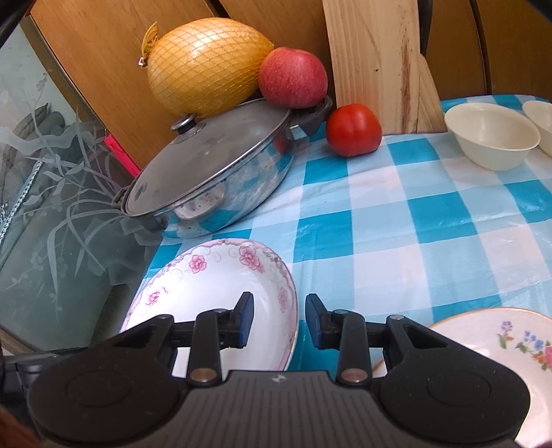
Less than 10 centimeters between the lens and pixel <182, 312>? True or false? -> False.
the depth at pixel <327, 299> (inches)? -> About 7.6 inches.
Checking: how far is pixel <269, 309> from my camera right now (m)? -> Estimated at 0.196 meters.
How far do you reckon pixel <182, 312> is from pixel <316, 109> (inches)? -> Around 10.6 inches.
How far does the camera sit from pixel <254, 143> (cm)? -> Its depth is about 23.9 centimeters.
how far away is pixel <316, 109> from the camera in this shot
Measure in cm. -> About 27.7 centimeters from the camera.
